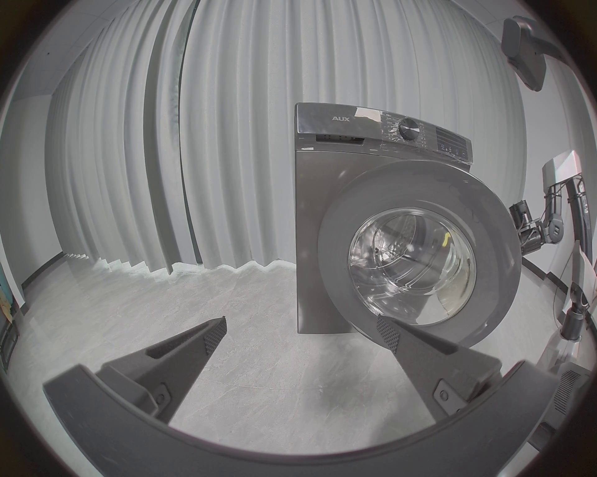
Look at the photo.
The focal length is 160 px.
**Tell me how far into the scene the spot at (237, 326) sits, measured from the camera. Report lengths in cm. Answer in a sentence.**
The z-distance from the camera to the spot at (237, 326) is 68.4 cm.

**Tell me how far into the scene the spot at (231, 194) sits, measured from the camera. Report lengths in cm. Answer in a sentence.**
The z-distance from the camera to the spot at (231, 194) is 96.3 cm.

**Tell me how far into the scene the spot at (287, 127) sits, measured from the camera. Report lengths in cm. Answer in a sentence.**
The z-distance from the camera to the spot at (287, 127) is 78.1 cm.

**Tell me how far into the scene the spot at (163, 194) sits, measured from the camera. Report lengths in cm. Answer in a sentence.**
The z-distance from the camera to the spot at (163, 194) is 85.8 cm.

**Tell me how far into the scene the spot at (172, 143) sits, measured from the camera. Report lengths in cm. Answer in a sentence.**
The z-distance from the camera to the spot at (172, 143) is 73.7 cm.

